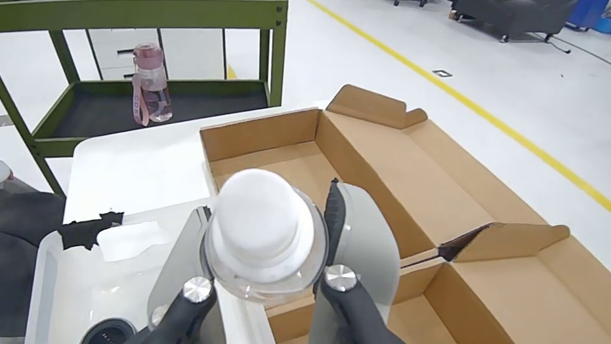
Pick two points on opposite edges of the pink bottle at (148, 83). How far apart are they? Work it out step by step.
Actual span ~ 9.7 cm
Edges: (133, 86), (166, 81)
Span in pixels = sqrt((166 - 133)**2 + (86 - 81)**2) = 33 px
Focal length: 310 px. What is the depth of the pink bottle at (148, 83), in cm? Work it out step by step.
Distance from the camera = focal length * actual span / span in pixels = 310 * 9.7 / 33 = 91.1 cm
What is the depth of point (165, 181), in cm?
51.6
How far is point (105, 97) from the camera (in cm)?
103.8
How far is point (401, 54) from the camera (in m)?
2.455
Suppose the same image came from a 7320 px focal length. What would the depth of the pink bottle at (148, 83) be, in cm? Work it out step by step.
Distance from the camera = focal length * actual span / span in pixels = 7320 * 9.7 / 33 = 2151.6 cm
